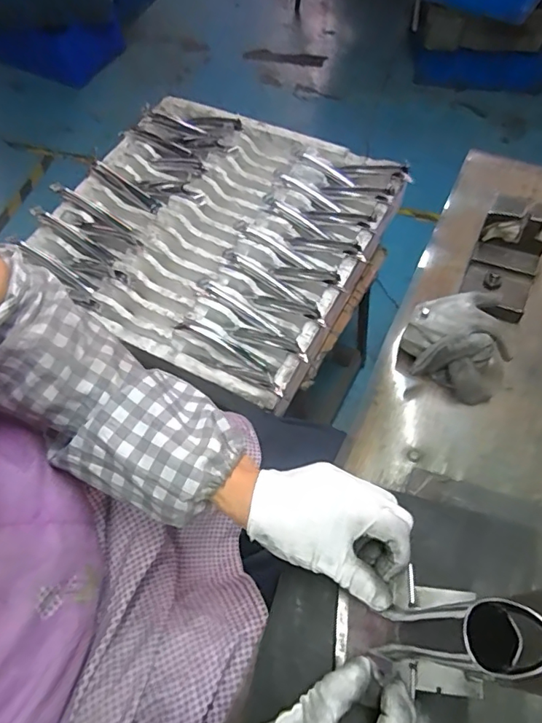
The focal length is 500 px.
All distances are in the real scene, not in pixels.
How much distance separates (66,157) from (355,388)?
1464 millimetres

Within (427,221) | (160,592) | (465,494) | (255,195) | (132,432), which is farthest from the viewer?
(427,221)

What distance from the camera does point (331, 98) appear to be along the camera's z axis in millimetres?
2009

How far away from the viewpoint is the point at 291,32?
7.796 feet

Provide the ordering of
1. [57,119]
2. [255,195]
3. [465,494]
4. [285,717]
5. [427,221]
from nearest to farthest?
[285,717] → [465,494] → [255,195] → [427,221] → [57,119]

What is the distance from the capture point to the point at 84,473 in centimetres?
39.0

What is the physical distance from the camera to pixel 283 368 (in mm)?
752

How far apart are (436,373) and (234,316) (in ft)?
1.372

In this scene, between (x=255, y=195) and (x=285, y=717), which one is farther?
(x=255, y=195)

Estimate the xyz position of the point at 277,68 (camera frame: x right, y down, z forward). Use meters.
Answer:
(0.030, -1.261, 2.159)

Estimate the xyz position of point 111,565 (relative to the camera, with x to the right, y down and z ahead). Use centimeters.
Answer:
(-14.1, 18.0, 44.2)

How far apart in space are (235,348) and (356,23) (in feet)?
7.288

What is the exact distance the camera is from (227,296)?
2.704ft

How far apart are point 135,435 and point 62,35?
229.8 cm

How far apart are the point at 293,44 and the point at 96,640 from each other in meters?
2.548

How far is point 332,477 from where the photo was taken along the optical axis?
393mm

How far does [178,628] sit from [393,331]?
33.7cm

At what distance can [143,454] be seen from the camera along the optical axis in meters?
0.363

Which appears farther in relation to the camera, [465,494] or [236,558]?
[236,558]

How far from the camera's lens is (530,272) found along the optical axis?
50.1 cm

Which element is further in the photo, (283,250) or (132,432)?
(283,250)

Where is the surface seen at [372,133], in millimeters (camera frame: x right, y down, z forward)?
(407, -911, 2003)

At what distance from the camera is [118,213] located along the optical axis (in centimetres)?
95.4
